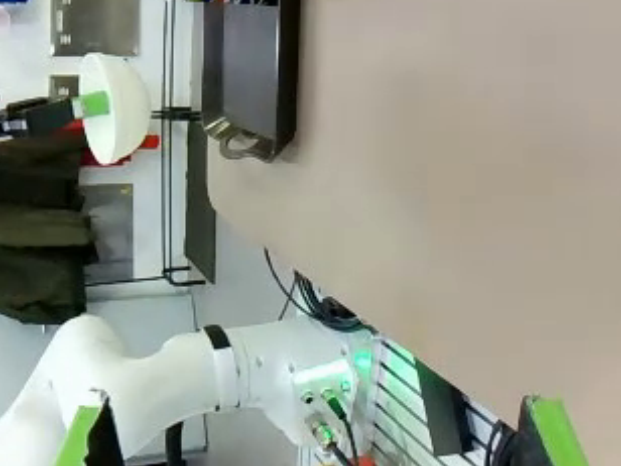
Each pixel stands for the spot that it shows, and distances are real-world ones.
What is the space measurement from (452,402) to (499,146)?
39.3 cm

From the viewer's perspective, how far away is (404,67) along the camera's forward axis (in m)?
0.567

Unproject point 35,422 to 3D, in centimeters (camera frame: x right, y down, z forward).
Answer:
(-33.1, 23.0, 82.1)

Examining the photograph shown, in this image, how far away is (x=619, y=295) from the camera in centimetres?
37.7

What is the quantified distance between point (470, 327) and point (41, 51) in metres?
3.618

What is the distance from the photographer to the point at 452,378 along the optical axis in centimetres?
53.2

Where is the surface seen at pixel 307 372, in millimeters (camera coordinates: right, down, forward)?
(-4, 183, 952)

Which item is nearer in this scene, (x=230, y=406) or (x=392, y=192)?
(x=392, y=192)

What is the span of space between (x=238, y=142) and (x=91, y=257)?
3.466 meters

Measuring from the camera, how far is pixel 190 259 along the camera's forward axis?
14.708 feet

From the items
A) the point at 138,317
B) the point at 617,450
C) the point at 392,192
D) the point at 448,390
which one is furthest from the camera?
the point at 138,317

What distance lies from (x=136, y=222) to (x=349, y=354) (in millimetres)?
3523

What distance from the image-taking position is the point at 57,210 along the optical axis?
398.6 cm

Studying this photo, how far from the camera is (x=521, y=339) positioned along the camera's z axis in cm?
45.9

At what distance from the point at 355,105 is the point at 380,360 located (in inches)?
15.53

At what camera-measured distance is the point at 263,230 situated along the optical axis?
882 millimetres

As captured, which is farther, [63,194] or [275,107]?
[63,194]

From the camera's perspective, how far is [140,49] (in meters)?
3.851

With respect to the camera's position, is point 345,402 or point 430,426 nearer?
point 430,426

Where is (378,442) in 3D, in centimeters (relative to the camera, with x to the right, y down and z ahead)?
(9.0, 27.8, 94.0)

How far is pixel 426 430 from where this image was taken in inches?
32.54

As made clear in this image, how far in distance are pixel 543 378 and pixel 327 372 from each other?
0.540m

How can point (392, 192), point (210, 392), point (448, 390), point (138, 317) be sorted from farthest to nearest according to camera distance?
point (138, 317)
point (210, 392)
point (448, 390)
point (392, 192)
